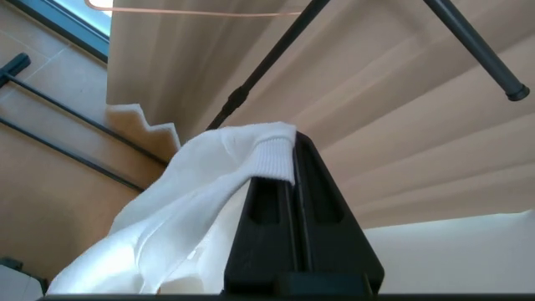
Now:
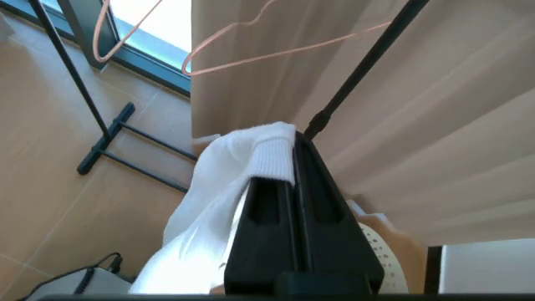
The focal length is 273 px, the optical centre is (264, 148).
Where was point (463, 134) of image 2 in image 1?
[366, 125]
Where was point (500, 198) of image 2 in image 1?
[388, 185]
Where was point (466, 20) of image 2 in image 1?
[376, 19]
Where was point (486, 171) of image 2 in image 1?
[380, 160]
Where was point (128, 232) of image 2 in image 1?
[9, 208]
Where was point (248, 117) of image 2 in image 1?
[171, 89]
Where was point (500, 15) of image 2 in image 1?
[400, 20]
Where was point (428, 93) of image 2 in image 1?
[342, 83]
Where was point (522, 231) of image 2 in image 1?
[400, 213]
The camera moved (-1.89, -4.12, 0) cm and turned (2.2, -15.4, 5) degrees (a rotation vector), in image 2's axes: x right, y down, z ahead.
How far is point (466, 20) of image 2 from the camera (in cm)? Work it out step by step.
Same point in image 1: (376, 19)
Lens distortion: small
With the camera's turn undone = (376, 19) rotated by (-2.2, 15.4, -5) degrees = (457, -2)
Parallax in y = -2 - 20 = -22 px
Pixels from centre = -2 - 148 = -150 px
Depth = (focal length * move down - pixels from centre * move ahead) / parallax = (273 * (-4.12) - (-150) * 0) / (-22) = (-1124.76 - 0) / (-22) = -1124.76 / (-22) = 51.1 cm
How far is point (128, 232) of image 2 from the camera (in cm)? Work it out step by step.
Same point in image 1: (9, 208)
Lens distortion: small
With the camera's turn undone = (9, 208) rotated by (-2.2, 15.4, -5) degrees = (125, 223)
Parallax in y = 223 - 232 = -9 px, too small to triangulate
Estimated depth: about 117.6 cm
